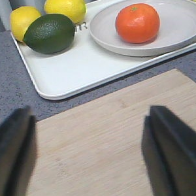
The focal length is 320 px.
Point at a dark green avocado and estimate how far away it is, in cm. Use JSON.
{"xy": [50, 33], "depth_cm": 50.9}
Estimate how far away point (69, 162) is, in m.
0.335
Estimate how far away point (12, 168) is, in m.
0.091
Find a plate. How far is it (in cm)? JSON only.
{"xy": [179, 27], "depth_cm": 55.7}
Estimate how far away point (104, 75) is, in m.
0.470
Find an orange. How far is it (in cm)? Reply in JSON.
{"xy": [137, 23], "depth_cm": 49.3}
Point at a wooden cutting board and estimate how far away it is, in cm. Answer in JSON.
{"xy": [127, 152], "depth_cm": 33.5}
